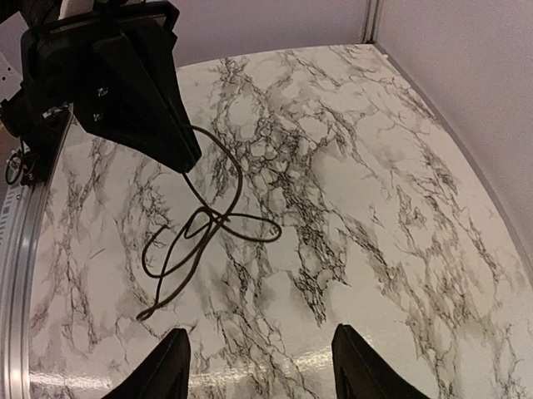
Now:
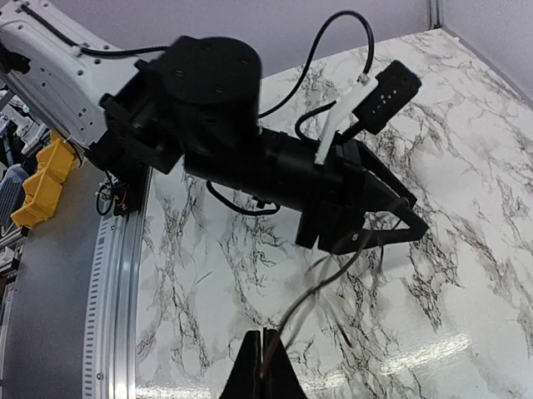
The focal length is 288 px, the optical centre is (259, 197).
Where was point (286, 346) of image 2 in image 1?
[172, 328]
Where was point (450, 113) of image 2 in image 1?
[361, 122]
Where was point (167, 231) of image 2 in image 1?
[68, 205]
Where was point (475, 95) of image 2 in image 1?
[390, 109]
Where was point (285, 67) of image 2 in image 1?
[209, 58]
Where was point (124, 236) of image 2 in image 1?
[28, 207]
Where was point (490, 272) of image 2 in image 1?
[380, 274]
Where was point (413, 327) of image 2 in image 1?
[296, 320]
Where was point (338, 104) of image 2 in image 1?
moved
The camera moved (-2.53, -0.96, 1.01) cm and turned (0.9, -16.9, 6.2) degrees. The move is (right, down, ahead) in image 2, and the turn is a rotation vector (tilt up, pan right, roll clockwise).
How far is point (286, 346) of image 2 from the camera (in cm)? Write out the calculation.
Same point in image 1: (172, 328)
Lens distortion: too large to triangulate
Depth: about 28.7 cm
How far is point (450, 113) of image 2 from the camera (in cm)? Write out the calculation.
Same point in image 1: (361, 122)
Lens distortion: too large to triangulate
Depth: about 36.8 cm
